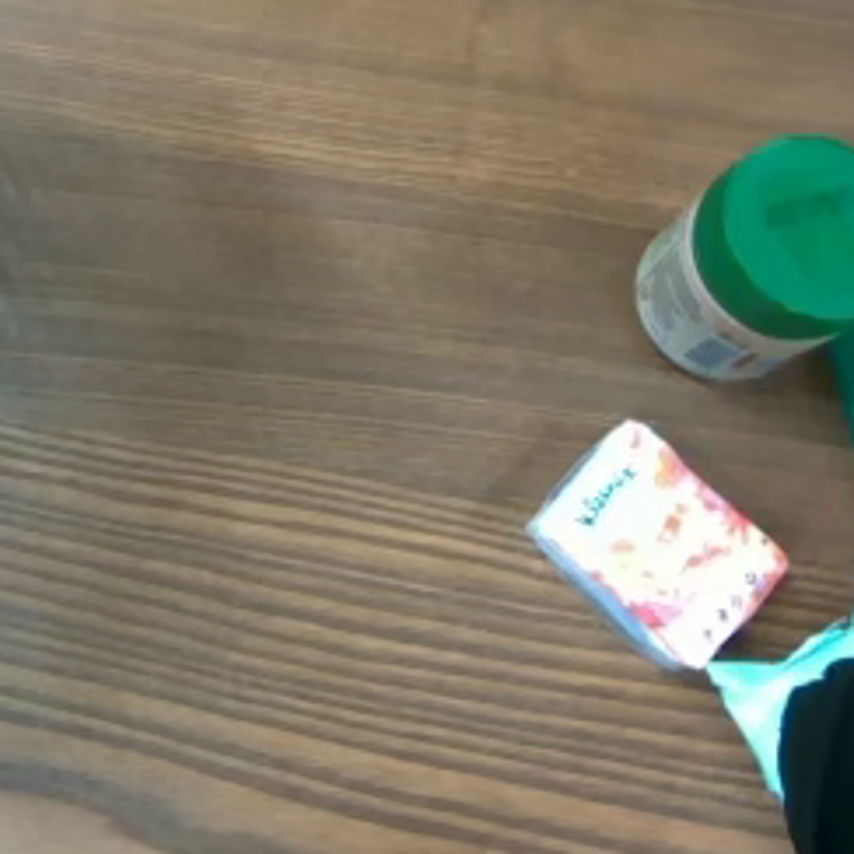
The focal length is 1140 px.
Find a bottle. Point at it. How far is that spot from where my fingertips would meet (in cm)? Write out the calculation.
Where the fingertips would meet: at (254, 719), depth ≈ 9.5 cm
Bottle: at (778, 260), depth ≈ 36.7 cm
Ahead = object depth - fingertip depth = 36.7 - 9.5 = 27.2 cm
Right of the fingertips ≈ 16.7 cm
Down from the fingertips ≈ -5.2 cm
Distance = sqrt(ahead^2 + right^2 + down^2) = sqrt(27.2^2 + 16.7^2 + (-5.2)^2) = 32.3 cm
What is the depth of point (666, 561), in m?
0.393
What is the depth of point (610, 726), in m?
0.403
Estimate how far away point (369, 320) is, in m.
0.445
